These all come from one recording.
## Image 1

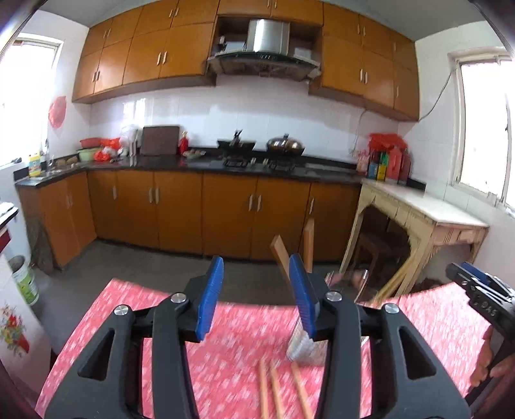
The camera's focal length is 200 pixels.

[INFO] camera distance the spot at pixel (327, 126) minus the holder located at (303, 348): 1.46m
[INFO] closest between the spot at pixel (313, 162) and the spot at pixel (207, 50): The spot at pixel (207, 50)
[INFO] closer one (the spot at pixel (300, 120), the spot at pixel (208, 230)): The spot at pixel (208, 230)
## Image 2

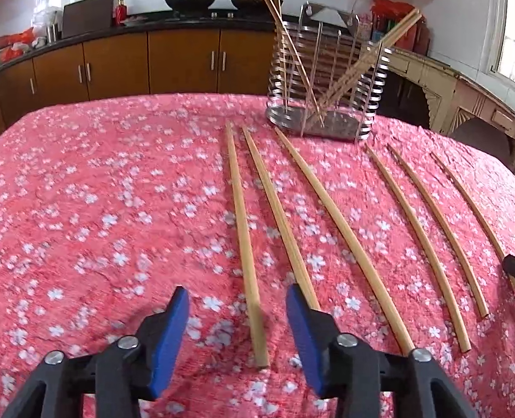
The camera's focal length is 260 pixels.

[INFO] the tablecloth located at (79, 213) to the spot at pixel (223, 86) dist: 1.33m
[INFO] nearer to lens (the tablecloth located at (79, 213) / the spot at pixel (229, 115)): The tablecloth located at (79, 213)
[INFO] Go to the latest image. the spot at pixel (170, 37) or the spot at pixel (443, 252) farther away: The spot at pixel (170, 37)
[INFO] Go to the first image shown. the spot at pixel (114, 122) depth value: 1.63m
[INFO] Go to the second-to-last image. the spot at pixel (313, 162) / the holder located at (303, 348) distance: 1.77m
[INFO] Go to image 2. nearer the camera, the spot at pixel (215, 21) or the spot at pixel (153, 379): The spot at pixel (153, 379)
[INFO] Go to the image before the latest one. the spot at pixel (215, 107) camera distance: 1.65m
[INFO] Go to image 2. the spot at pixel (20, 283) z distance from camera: 0.11m
